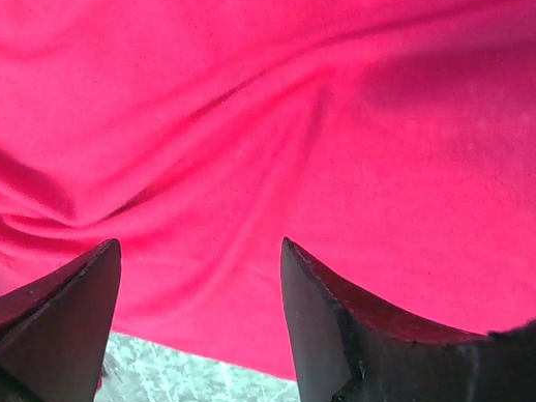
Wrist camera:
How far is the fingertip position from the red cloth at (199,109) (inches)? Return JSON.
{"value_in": 3.7}

